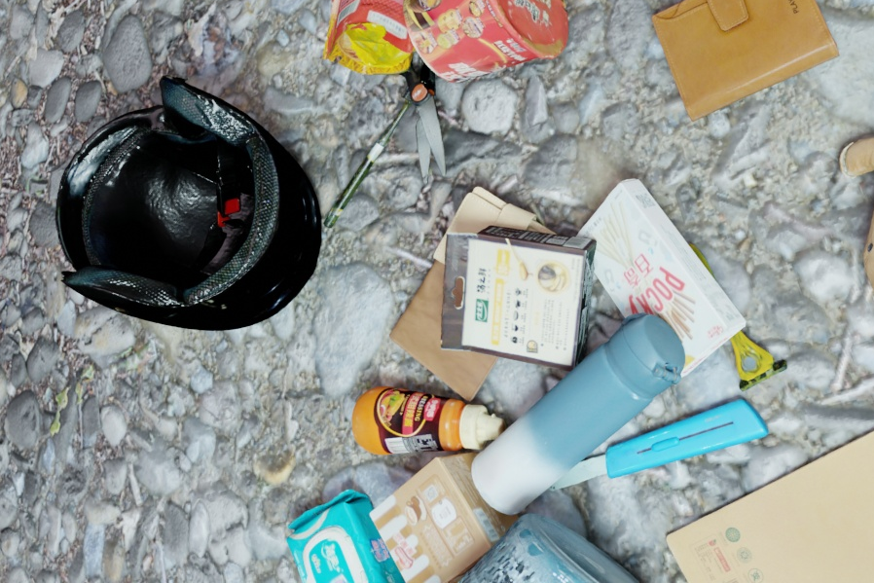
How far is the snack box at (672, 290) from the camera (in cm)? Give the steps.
Edges: (600, 205), (712, 353)
Actual span parallel to the image plane ≈ 15.9 cm
Span in pixels = √((712 − 600)² + (353 − 205)²) = 186 px
Focal length ≈ 890 px
Depth = focal length × actual span / span in pixels = 890 × 15.9 / 186 = 76.1 cm
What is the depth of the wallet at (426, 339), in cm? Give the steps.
Edges: (411, 298), (494, 365)
Actual span parallel to the image plane ≈ 10.5 cm
Span in pixels = √((494 − 411)² + (365 − 298)²) = 107 px
Depth = focal length × actual span / span in pixels = 890 × 10.5 / 107 = 87.3 cm
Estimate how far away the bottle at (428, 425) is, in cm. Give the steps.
Edges: (352, 420), (503, 420)
Actual span parallel to the image plane ≈ 14.5 cm
Span in pixels = 503 − 352 = 151 px
Depth = focal length × actual span / span in pixels = 890 × 14.5 / 151 = 85.5 cm
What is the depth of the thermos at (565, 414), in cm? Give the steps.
Edges: (485, 502), (673, 331)
Actual span parallel to the image plane ≈ 21.7 cm
Span in pixels = √((673 − 485)² + (502 − 331)²) = 254 px
Depth = focal length × actual span / span in pixels = 890 × 21.7 / 254 = 76.0 cm
